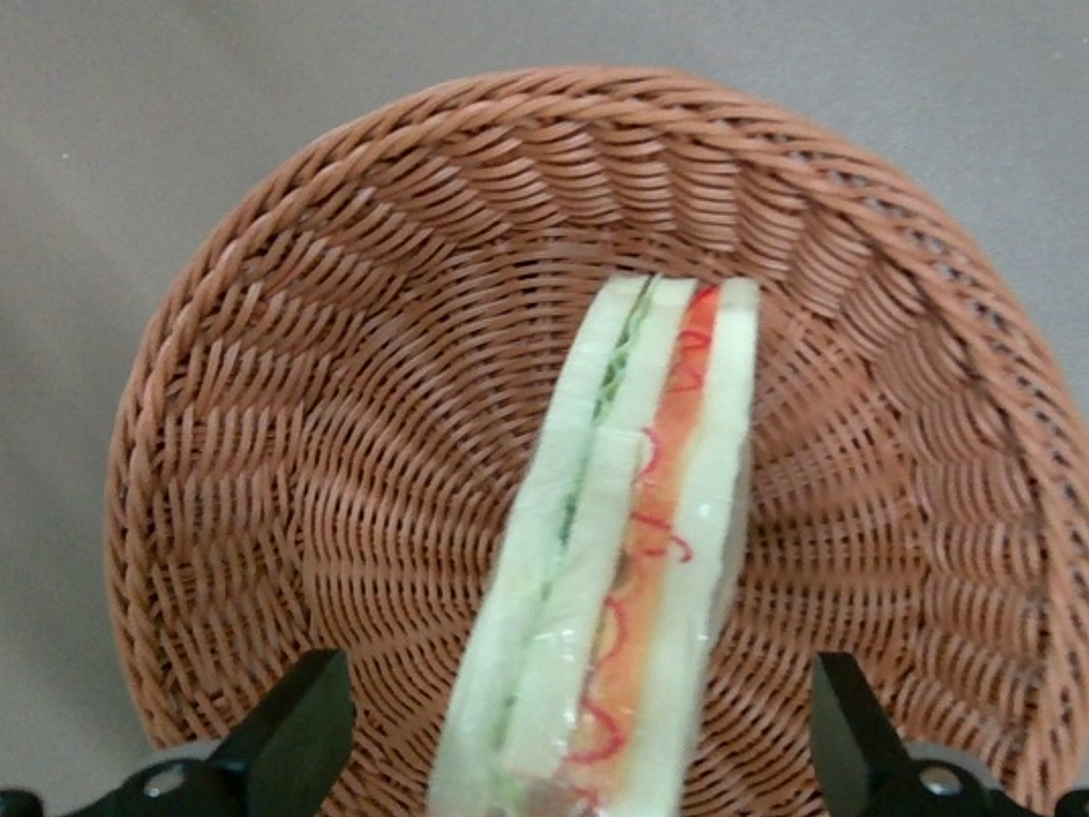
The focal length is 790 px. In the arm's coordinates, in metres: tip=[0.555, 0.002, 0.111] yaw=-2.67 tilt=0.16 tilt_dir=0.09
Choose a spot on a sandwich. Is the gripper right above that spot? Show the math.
Sandwich: pixel (618, 584)
Spot straight below the gripper: (587, 663)
Gap right in the picture ≈ 0.006 m
Gap up in the picture ≈ 0.014 m
Picture right, in the arm's axes = (cos(yaw), sin(yaw)) = (cos(-2.67), sin(-2.67)) = (-0.891, -0.454)
Picture up, in the arm's axes = (-sin(yaw), cos(yaw)) = (0.454, -0.891)
Move = gap right × picture right + gap up × picture up = 0.006 × (-0.891, -0.454) + 0.014 × (0.454, -0.891) = (0.001, -0.015) m
Goal = tip + move = (0.555, 0.002) + (0.001, -0.015) = (0.556, -0.013) m
Distance to move = √(0.001² + (-0.015)²) = 0.015 m
Lined up (within 0.02 m)? 0.015 < 0.02, so yes
